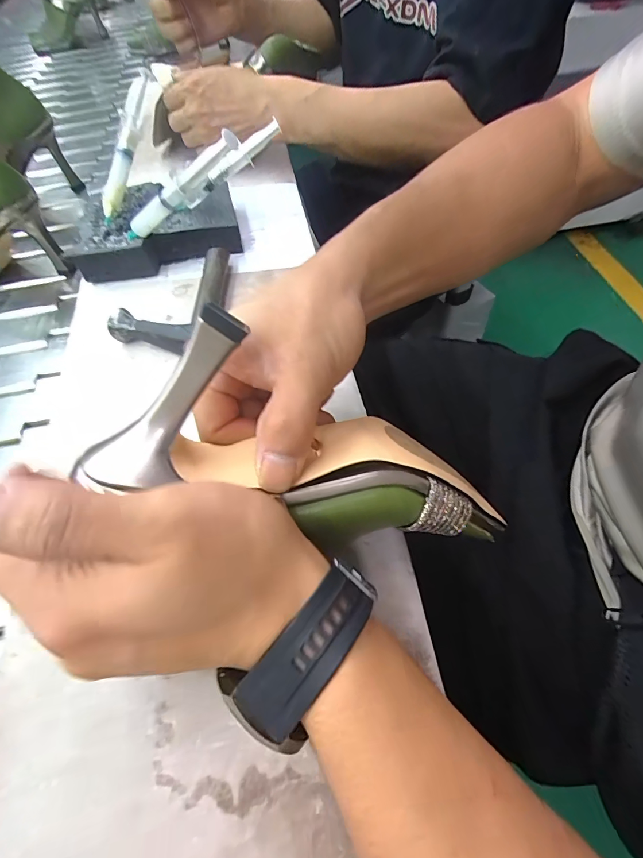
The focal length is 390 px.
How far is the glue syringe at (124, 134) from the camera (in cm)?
41.2
